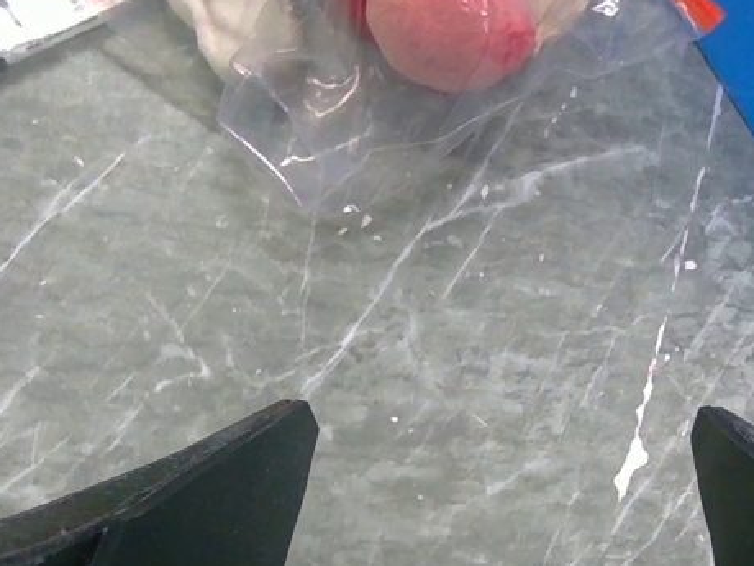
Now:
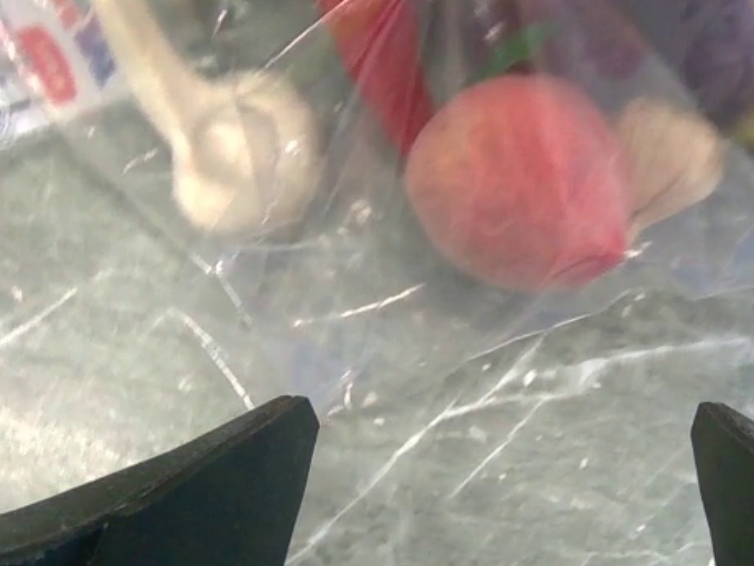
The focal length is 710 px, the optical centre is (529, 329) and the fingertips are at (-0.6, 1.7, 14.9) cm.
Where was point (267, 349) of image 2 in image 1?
[280, 185]
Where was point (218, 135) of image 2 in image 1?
out of view
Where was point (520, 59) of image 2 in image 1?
out of view
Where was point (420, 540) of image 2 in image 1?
[429, 334]
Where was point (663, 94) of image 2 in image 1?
out of view
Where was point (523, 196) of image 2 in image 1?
out of view
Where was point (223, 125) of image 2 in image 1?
out of view
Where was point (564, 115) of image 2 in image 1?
out of view
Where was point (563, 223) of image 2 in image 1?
[489, 10]
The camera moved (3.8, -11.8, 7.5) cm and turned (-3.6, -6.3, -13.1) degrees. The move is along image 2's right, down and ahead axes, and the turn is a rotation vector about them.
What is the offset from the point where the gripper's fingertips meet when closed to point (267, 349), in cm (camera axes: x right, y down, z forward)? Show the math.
In image 1: (280, 185)
Lens distortion: small
With the camera's turn undone = (280, 185) rotated by (3.6, 6.3, 13.1) degrees = (404, 100)
Parallax in y = 100 - 349 = -249 px
Pixels from centre = 100 - 329 = -229 px
Depth = (focal length * move down - pixels from centre * move ahead) / parallax = (710 * (-11.8) - (-229) * 7.5) / (-249) = (-8378 - (-1717.5)) / (-249) = -6660.5 / (-249) = 26.7 cm
Right of the camera = (x - centre x) * depth / focal length = (267 - 529) * 26.7 / 710 = -9.9 cm
Down from the camera = (y - centre y) * depth / focal length = (349 - 329) * 26.7 / 710 = 0.8 cm
Offset = (right, down, depth) - fingertips = (-9.9, 0.8, 26.7) - (-0.6, 1.7, 14.9) = (-9.3, -0.9, 11.8) cm
Would the fingertips close on that exact spot? no
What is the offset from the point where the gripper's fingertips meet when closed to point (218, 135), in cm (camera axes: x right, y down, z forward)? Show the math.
In image 1: out of view, so can't triangulate
Depth by eye ≈ 23.5 cm
Right of the camera = (x - centre x) * depth / focal length = (218 - 529) * 23.5 / 710 = -10.3 cm
Down from the camera = (y - centre y) * depth / focal length = (135 - 329) * 23.5 / 710 = -6.4 cm
Offset = (right, down, depth) - fingertips = (-10.3, -6.4, 23.5) - (-0.6, 1.7, 14.9) = (-9.7, -8.1, 8.6) cm
Would the fingertips close on that exact spot? no
